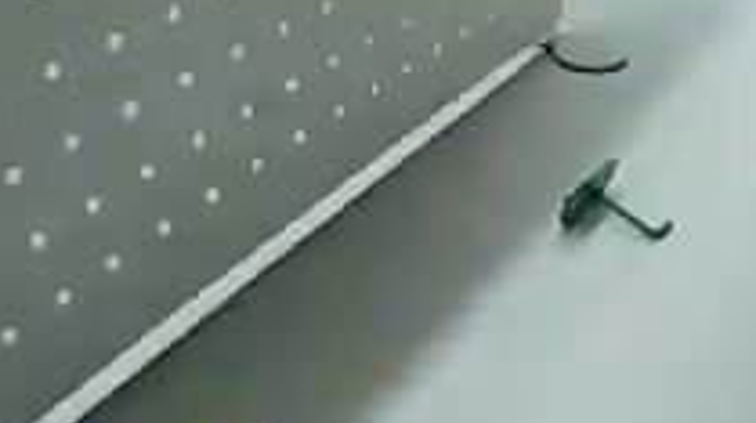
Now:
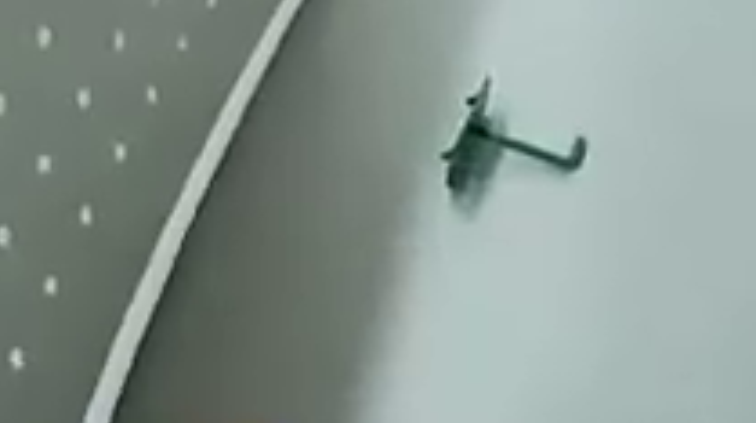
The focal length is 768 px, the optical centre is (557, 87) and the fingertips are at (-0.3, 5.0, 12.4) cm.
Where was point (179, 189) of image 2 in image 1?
[331, 188]
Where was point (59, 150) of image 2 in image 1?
[246, 117]
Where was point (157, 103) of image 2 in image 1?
[341, 118]
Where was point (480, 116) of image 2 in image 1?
[599, 183]
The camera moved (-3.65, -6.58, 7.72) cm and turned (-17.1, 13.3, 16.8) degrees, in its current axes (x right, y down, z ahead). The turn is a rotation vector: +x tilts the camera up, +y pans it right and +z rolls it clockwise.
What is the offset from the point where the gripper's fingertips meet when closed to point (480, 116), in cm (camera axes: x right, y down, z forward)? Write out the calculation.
Match in image 1: (599, 183)
Lens distortion: small
With the camera's turn undone = (599, 183) rotated by (17.1, -13.3, -16.8) degrees = (413, -36)
Shift in y = -36 - 116 = -152 px
Pixels from centre = -36 - 87 = -123 px
Depth = (focal length * move down - pixels from centre * move ahead) / shift = (768 * (-6.58) - (-123) * 7.72) / (-152) = (-5053.44 - (-949.56)) / (-152) = -4103.88 / (-152) = 27.0 cm
Right of the camera = (x - centre x) * depth / focal length = (480 - 557) * 27.0 / 768 = -2.7 cm
Down from the camera = (y - centre y) * depth / focal length = (116 - 87) * 27.0 / 768 = 1.0 cm
From the fingertips = (right, down, depth) - fingertips = (-2.7, 1.0, 27.0) - (-0.3, 5.0, 12.4) = (-2.4, -4.0, 14.6) cm
Would closing now pinch that exact spot? no
